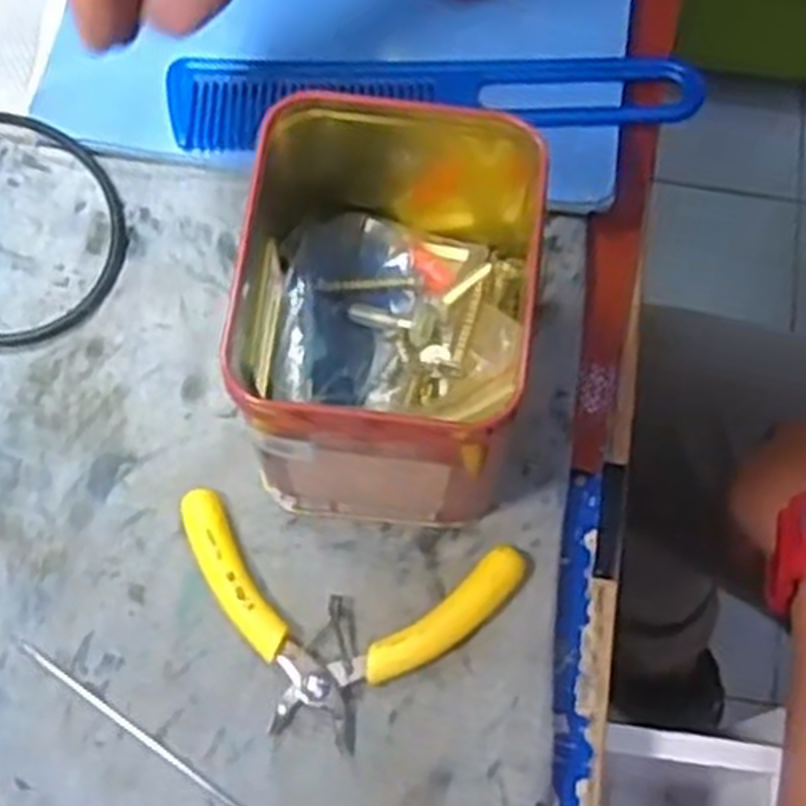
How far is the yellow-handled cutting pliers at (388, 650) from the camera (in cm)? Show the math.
Edges: (179, 507), (528, 574)
Real size across the line of sight ≈ 10.9 cm
Apparent size = sqrt((528 - 179)^2 + (574 - 507)^2) = 355 px
Focal length ≈ 1090 px
Depth = focal length * real size / apparent size = 1090 * 10.9 / 355 = 33.5 cm
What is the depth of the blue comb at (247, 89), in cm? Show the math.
Edges: (168, 105), (703, 105)
Real size across the line of sight ≈ 19.1 cm
Apparent size = 703 - 168 = 535 px
Depth = focal length * real size / apparent size = 1090 * 19.1 / 535 = 38.9 cm
